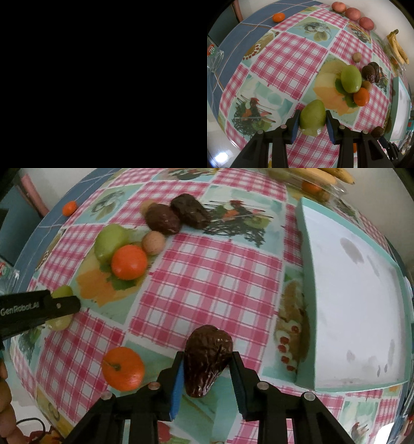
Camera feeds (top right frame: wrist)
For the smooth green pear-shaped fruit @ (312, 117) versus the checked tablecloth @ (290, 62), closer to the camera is the smooth green pear-shaped fruit.
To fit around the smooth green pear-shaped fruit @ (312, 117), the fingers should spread 1.4 inches.
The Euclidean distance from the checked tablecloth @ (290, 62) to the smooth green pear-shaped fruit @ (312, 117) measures 4.2 inches.
